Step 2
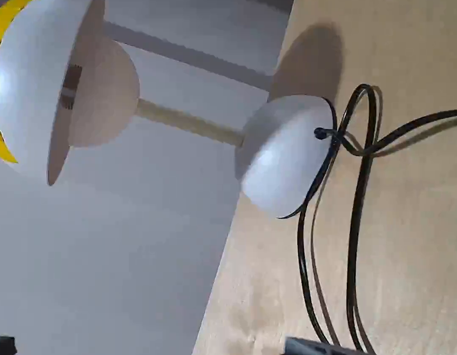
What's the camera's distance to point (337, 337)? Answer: ~26.8cm
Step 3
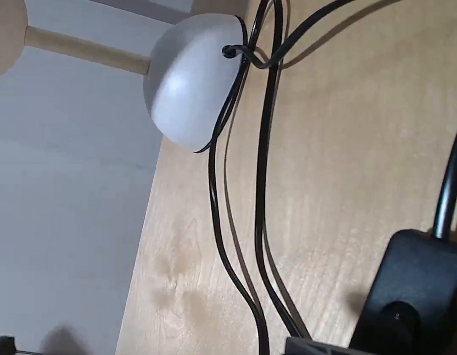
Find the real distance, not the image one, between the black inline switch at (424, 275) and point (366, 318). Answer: ~2.2cm
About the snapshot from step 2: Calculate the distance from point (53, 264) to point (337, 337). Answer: ~141.5cm
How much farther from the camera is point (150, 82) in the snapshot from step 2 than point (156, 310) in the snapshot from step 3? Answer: 112.9cm
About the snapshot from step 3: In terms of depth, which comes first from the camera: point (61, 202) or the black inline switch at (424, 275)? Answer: the black inline switch at (424, 275)
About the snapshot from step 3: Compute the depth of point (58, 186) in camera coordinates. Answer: ~146.1cm
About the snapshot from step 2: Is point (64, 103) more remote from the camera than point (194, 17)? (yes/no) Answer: no
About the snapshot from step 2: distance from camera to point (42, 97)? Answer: ~27.4cm
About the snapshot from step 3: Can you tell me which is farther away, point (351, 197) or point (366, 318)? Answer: point (351, 197)
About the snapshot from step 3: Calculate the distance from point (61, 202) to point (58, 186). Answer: ~5.9cm
